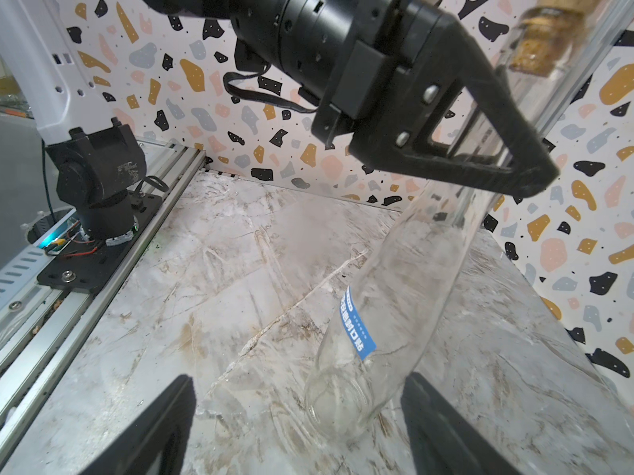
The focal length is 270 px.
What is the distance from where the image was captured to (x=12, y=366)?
23.5cm

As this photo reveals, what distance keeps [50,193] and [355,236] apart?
52.5cm

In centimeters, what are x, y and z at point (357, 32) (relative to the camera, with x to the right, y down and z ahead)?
(1.7, -8.1, 11.4)

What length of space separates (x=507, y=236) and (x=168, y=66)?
835 millimetres

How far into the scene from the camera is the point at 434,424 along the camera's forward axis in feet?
0.253

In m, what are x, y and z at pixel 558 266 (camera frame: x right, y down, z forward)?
(0.466, 0.053, 0.549)

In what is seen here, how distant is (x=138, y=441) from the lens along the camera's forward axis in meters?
0.062

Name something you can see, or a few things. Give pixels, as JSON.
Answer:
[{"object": "label", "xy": [357, 325]}]

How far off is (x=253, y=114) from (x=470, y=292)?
55.3cm

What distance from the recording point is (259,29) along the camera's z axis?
16.1 centimetres

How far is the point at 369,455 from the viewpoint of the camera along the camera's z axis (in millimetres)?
269

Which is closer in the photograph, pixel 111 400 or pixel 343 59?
pixel 343 59

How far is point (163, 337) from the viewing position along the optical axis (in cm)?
29.5

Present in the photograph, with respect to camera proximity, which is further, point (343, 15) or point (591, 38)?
point (591, 38)

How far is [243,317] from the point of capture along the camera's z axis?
1.119 feet

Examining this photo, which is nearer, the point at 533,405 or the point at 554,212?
the point at 533,405

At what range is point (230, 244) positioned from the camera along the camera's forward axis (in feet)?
1.407

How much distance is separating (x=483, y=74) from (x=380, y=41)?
4.6 cm
